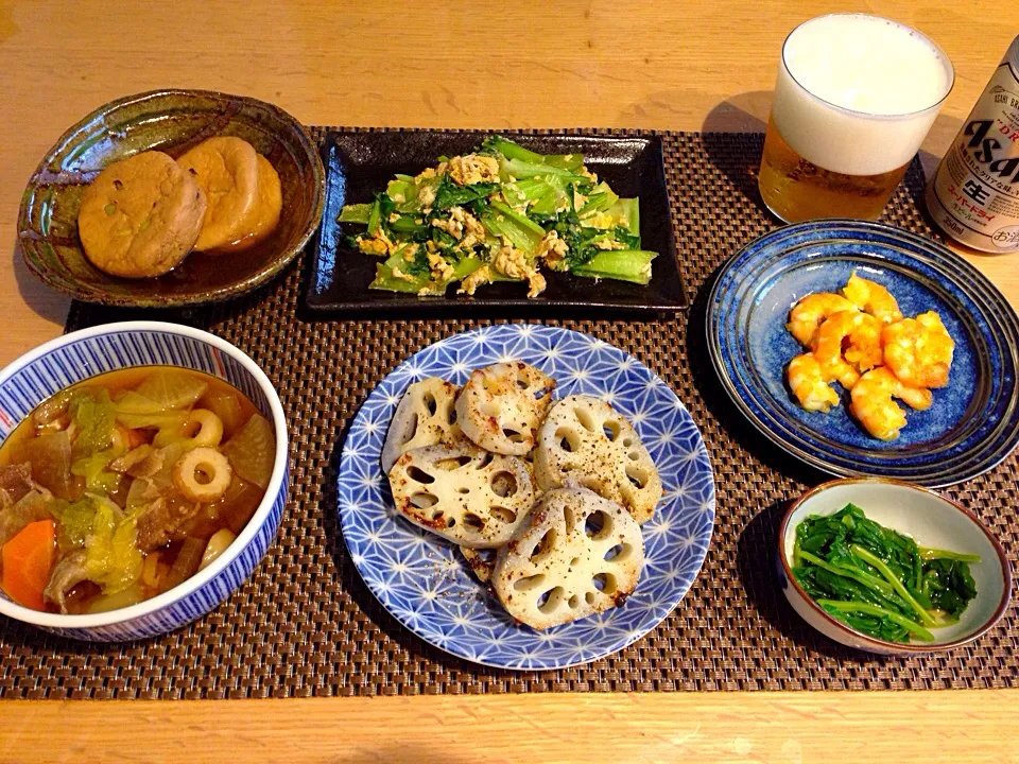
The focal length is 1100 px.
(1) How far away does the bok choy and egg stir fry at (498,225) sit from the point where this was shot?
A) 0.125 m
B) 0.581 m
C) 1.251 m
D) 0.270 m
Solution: B)
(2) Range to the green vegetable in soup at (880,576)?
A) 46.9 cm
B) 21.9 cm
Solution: A)
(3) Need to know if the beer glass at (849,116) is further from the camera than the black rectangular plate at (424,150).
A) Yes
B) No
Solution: B)
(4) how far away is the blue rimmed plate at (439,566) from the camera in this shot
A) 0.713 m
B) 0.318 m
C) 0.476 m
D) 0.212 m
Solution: C)
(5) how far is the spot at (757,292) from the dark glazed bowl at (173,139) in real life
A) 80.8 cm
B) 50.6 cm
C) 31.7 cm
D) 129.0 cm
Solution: C)
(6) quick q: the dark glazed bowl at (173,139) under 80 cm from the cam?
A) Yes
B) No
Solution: A)
